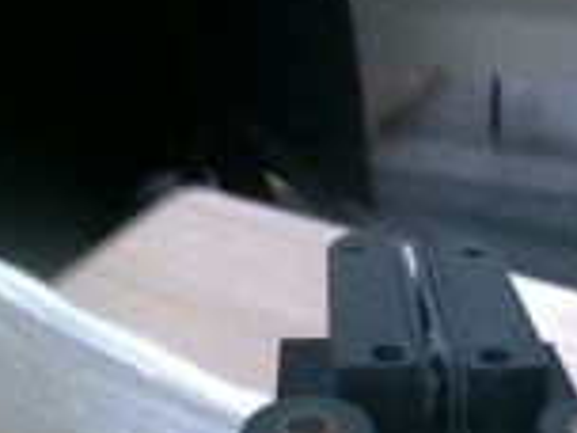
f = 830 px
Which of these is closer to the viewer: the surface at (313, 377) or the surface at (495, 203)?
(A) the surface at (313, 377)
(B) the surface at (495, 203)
A
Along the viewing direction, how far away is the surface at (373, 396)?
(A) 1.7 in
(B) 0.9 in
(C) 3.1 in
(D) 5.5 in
C
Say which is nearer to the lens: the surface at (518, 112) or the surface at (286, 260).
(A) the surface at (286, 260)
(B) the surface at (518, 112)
A
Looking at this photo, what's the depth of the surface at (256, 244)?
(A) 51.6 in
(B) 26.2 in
B
